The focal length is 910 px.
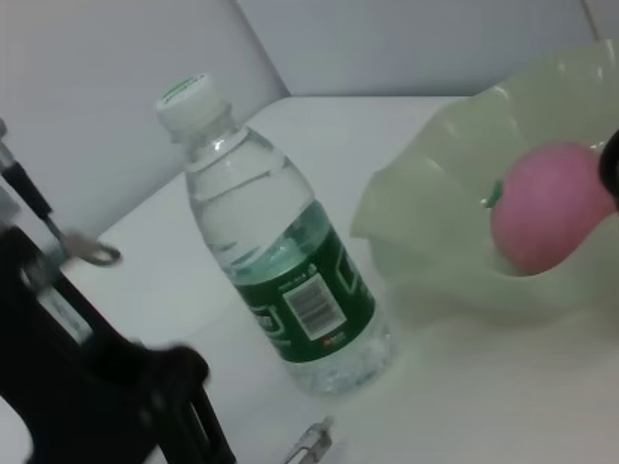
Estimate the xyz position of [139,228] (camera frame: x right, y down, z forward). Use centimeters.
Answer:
(-16.0, -0.4, 84.9)

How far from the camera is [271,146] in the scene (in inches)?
17.48

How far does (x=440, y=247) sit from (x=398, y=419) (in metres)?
0.113

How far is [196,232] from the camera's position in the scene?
765mm

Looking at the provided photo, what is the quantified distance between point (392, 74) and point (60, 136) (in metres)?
0.321

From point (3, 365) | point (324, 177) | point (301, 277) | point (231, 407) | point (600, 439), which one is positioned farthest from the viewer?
point (324, 177)

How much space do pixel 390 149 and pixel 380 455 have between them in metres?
0.334

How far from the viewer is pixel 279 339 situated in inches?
18.24

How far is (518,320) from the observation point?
460 millimetres

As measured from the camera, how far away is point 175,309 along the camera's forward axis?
26.10 inches

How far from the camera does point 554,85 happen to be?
0.550 metres

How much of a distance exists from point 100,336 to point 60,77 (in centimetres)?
58.1

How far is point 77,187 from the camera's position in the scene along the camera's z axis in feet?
2.916

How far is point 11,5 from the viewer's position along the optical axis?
826mm

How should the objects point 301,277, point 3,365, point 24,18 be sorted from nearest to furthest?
point 3,365, point 301,277, point 24,18

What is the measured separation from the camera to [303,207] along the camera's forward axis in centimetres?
44.2

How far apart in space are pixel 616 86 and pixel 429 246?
138 millimetres

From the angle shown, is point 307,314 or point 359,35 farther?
point 359,35

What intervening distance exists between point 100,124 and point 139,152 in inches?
1.94

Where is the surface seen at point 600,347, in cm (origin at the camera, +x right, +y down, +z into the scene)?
(12.9, 5.2, 41.7)

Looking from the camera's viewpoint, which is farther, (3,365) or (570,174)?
(570,174)

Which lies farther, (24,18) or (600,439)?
(24,18)

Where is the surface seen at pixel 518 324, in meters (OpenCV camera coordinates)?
(0.103, 0.046, 0.458)
